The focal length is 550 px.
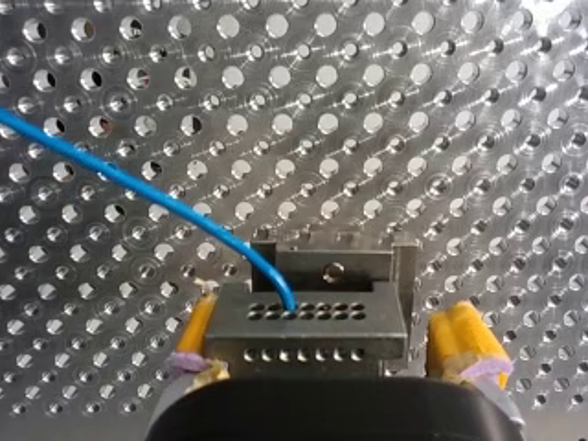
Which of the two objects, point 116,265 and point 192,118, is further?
point 116,265

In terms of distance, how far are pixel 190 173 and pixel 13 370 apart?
14.6 centimetres

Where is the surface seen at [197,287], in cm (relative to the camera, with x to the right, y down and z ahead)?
(-4.7, 3.3, 27.5)

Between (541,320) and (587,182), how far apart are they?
0.238 feet

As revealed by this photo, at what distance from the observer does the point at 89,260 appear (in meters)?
0.273

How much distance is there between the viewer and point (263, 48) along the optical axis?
23.5cm

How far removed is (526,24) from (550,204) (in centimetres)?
8.1

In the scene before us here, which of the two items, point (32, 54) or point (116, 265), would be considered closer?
point (32, 54)

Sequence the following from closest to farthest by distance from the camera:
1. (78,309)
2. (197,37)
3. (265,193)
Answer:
(197,37) → (265,193) → (78,309)

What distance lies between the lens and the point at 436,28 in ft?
0.748

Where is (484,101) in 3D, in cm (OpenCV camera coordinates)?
(8.2, -5.1, 23.7)

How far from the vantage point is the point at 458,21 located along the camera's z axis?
0.743ft

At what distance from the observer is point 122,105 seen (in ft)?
0.810

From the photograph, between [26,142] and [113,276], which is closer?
[26,142]

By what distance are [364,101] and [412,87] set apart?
2.1 cm

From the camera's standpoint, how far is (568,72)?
0.231m

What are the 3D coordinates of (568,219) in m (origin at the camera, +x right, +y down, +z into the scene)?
(0.129, 0.000, 0.252)

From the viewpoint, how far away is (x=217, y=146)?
252mm

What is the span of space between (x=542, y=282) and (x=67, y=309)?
9.27 inches

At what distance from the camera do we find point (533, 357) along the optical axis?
27.8 cm

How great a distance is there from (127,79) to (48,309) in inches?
4.84

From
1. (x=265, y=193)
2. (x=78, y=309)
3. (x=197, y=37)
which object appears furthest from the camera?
(x=78, y=309)

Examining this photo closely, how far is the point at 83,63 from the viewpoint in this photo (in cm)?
24.2
